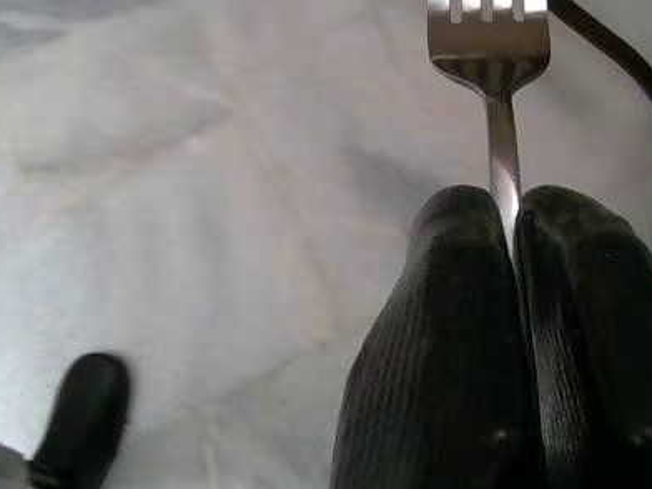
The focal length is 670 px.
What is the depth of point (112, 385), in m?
0.627
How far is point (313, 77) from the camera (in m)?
0.759
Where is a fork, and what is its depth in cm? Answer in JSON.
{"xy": [493, 50], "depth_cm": 12.0}
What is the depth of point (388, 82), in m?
0.752
